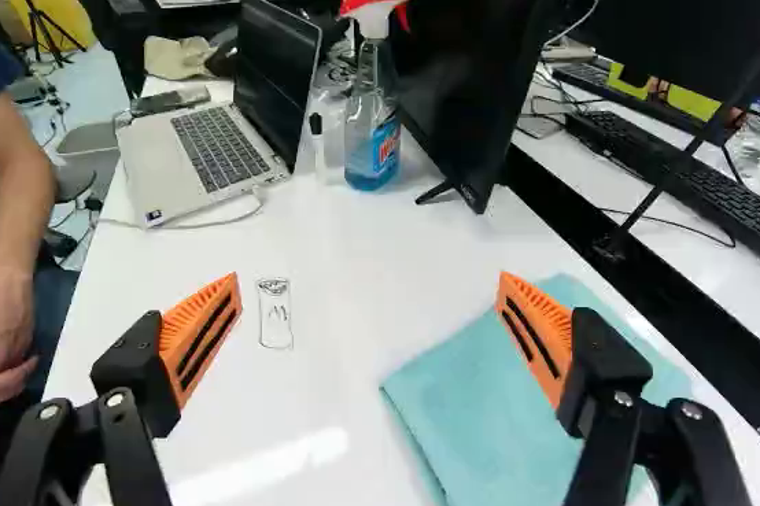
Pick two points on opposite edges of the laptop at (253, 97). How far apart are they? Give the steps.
True size ≈ 36.3 cm
Opposite edges: (139, 223), (317, 29)
Size in pixels = √((317 − 139)² + (223 − 29)²) = 263 px
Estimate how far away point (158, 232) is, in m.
0.447
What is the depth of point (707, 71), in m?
0.425
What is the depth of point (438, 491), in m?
0.247
